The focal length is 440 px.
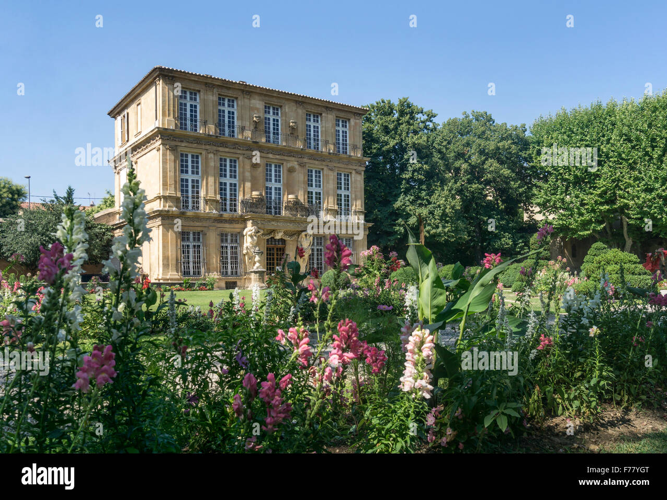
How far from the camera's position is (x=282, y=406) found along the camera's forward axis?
8.30 feet

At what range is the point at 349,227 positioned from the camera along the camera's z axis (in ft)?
102

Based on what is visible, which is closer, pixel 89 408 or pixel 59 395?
pixel 89 408

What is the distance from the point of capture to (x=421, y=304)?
396 centimetres

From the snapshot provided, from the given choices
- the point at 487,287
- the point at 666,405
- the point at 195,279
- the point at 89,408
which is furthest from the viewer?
the point at 195,279

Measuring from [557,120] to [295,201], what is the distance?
22.0 meters

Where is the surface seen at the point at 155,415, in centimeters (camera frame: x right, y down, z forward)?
(-110, 102, 270)

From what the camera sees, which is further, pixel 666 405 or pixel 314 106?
pixel 314 106

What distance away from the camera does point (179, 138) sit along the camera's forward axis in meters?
25.6

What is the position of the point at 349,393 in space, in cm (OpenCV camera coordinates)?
(15, 134, 409)

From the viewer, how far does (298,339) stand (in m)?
2.95

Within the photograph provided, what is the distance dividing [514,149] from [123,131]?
1174 inches

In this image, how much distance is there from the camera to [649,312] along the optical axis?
6.16 m

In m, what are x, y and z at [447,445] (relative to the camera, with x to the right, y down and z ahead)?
(0.84, 1.44, 3.22)

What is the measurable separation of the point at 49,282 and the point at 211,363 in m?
1.38

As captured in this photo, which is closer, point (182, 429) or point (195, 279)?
point (182, 429)

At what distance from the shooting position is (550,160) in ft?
107

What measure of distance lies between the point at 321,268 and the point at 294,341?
2757cm

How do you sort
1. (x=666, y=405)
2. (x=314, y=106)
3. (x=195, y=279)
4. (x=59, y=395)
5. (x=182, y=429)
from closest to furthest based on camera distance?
(x=59, y=395), (x=182, y=429), (x=666, y=405), (x=195, y=279), (x=314, y=106)

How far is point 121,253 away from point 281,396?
4.17ft

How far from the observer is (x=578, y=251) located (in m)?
38.9

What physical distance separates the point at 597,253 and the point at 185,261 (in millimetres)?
21790

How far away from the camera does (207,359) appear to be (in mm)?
3285
